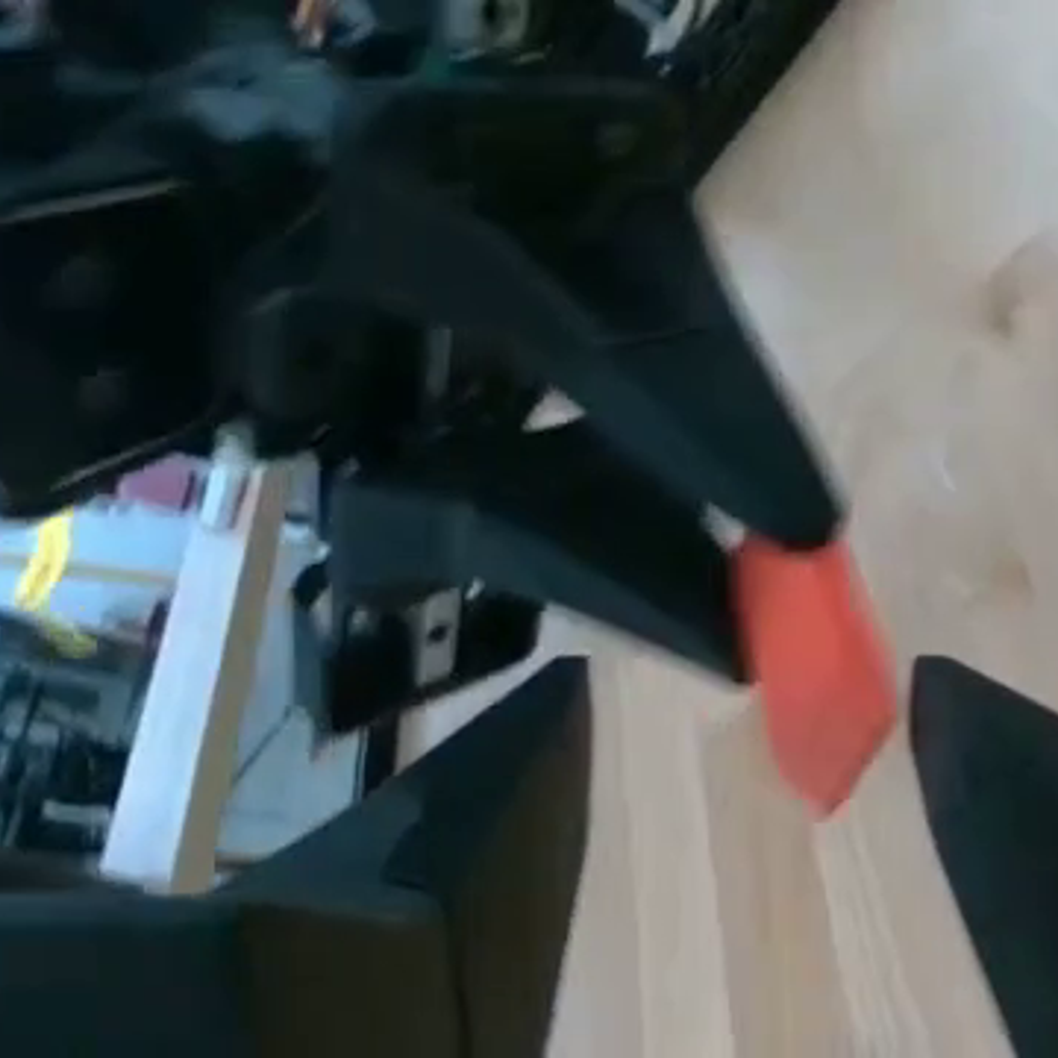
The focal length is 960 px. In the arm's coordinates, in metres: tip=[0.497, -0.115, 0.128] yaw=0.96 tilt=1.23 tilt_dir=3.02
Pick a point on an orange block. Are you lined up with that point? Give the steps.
Orange block: pixel (815, 645)
Spot straight below the gripper: (800, 719)
Offset right in the image ≈ 0.005 m
Offset up in the image ≈ 0.007 m
Image right, in the arm's axes = (cos(yaw), sin(yaw)) = (cos(0.96), sin(0.96)) = (0.574, 0.819)
Image up, in the arm's axes = (-sin(yaw), cos(yaw)) = (-0.819, 0.574)
Move = offset right × image right + offset up × image up = 0.005 × (0.574, 0.819) + 0.007 × (-0.819, 0.574) = (-0.003, 0.008) m
Target = tip + move = (0.497, -0.115) + (-0.003, 0.008) = (0.494, -0.107) m
Length of the move = √((-0.003)² + 0.008²) = 0.009 m
Lined up (within 0.02 m)? 0.009 < 0.02, so yes
